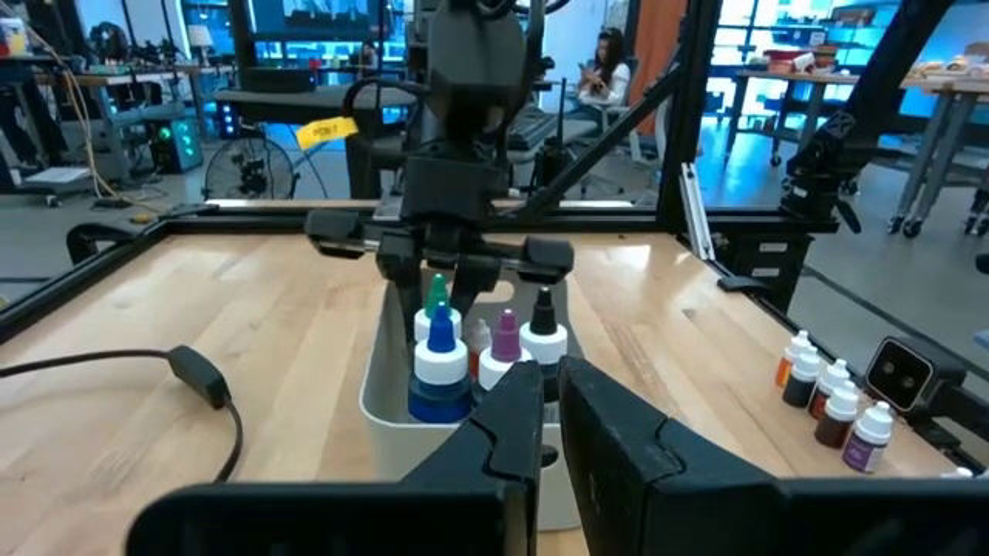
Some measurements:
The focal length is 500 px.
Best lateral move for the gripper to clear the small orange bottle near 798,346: left.
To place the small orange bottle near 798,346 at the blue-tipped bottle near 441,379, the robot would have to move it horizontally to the left in the image.
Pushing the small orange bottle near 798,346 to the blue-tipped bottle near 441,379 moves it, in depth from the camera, closer
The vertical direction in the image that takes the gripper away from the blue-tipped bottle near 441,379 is up.
